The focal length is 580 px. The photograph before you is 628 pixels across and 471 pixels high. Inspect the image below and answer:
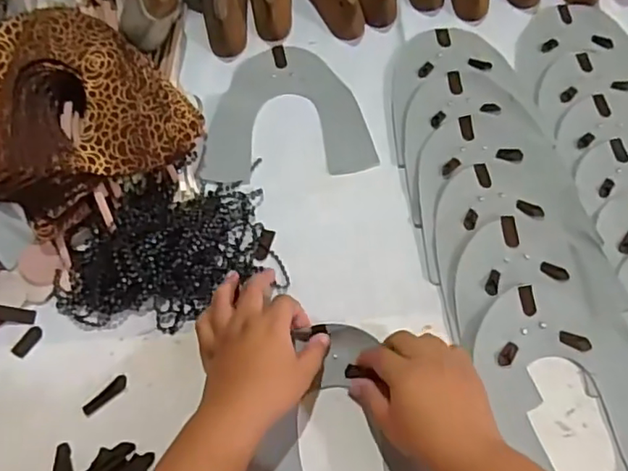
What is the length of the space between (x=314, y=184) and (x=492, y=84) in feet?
0.698

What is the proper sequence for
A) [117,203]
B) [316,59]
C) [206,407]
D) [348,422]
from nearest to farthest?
[206,407] → [348,422] → [117,203] → [316,59]

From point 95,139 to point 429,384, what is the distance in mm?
334

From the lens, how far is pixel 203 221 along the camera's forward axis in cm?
51.3

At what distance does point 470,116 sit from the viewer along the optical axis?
0.579 metres

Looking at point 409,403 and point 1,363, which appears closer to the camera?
point 409,403

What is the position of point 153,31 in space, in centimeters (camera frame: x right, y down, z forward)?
(-15.1, -19.3, 54.4)

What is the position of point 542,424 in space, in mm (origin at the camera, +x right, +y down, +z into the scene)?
(180, 149, 457)

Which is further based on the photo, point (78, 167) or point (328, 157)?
point (328, 157)

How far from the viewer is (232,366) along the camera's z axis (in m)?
0.412

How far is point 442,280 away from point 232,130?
25.1cm

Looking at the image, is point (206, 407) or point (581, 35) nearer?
point (206, 407)

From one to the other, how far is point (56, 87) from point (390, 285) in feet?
1.156

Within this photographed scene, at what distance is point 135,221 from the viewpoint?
19.57 inches

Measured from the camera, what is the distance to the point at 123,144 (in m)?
0.486

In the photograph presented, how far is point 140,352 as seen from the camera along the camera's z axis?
480 millimetres

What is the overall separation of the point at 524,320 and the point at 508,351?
0.102ft

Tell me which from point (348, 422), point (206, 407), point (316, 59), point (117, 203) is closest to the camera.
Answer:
point (206, 407)

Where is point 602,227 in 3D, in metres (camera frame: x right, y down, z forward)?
(0.257, -0.007, 0.520)

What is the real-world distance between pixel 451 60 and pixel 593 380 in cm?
34.0

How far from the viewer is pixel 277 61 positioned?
24.08 inches

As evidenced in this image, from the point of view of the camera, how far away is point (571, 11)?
2.117ft

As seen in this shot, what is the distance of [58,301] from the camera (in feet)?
1.620
